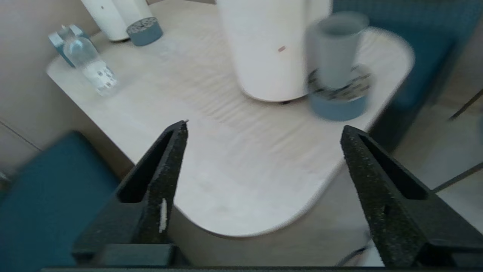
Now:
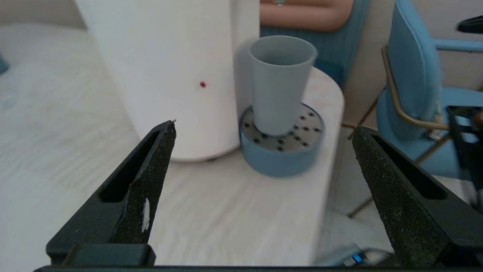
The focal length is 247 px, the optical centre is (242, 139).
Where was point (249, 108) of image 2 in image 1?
[317, 69]
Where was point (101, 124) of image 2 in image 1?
[217, 74]
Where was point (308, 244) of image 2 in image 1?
[335, 162]
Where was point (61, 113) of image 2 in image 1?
[193, 65]
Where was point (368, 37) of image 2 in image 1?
out of view
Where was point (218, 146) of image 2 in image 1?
[290, 93]
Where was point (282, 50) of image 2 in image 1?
[344, 24]
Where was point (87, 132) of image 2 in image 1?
[208, 79]
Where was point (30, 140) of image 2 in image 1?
[177, 81]
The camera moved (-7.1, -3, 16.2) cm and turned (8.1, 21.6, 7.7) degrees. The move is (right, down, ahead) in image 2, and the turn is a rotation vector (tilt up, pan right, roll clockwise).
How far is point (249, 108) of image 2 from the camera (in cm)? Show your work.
In image 1: (317, 69)
Lens distortion: small
Corrected for the turn = (317, 69) rotated by (-8.1, -21.6, -7.7) degrees = (214, 105)
Disparity in x = 214 - 249 = -35 px
Pixels from centre = 214 - 242 = -28 px
Depth = (focal length × move right - pixels from centre × move ahead) / disparity = (247 × (-7.1) - (-28) × 16.2) / (-35) = (-1753.7 - (-453.6)) / (-35) = -1300.1 / (-35) = 37.1 cm
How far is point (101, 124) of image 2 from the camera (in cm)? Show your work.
In image 1: (217, 74)
Lens distortion: small
Corrected for the turn = (217, 74) rotated by (-8.1, -21.6, -7.7) degrees = (109, 116)
Disparity in x = 109 - 101 = 8 px, too small to triangulate
Depth ≈ 45.7 cm
